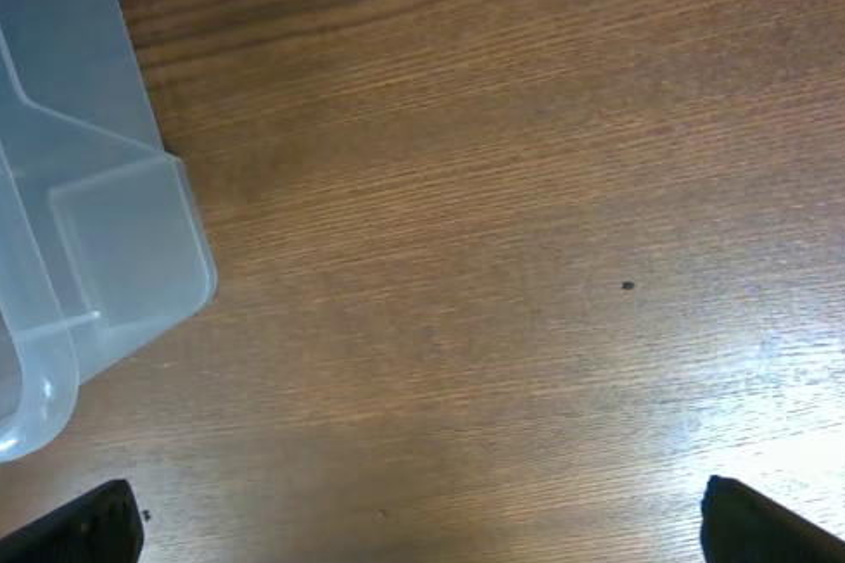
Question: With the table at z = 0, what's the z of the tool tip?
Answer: 0.174 metres

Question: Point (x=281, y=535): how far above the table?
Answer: 0.000 metres

